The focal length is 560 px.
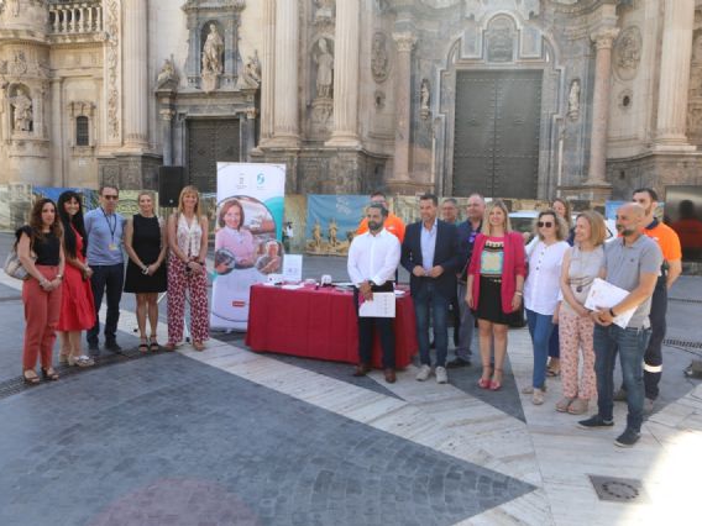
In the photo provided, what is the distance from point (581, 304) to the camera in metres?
5.22

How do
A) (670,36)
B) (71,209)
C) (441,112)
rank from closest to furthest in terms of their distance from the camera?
1. (71,209)
2. (670,36)
3. (441,112)

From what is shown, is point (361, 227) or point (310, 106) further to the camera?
point (310, 106)

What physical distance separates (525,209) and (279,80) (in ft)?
30.5

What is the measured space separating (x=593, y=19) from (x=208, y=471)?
780 inches

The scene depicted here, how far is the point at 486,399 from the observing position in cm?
587

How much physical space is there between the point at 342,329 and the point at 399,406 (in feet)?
5.38

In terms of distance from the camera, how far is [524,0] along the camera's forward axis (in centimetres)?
1952

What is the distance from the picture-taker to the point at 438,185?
2072cm

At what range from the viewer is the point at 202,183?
22.5 metres

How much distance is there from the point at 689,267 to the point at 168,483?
15774mm

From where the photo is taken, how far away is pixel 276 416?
207 inches

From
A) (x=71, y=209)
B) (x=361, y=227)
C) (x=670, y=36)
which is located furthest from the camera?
(x=670, y=36)

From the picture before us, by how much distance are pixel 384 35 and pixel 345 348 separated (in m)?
16.0

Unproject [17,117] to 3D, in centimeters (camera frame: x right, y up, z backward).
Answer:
(-1479, 645, -2490)

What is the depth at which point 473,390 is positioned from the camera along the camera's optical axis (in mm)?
6144

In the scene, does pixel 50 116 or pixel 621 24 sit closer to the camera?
pixel 621 24

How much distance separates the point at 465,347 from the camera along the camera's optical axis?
716cm

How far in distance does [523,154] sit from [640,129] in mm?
3899

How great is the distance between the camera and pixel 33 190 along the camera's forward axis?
72.4ft

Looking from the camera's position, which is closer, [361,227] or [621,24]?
[361,227]

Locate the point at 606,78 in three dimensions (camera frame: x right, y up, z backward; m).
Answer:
(8.52, 6.16, -18.53)

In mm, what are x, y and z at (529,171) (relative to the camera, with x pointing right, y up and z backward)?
(6566, 3384, -20442)
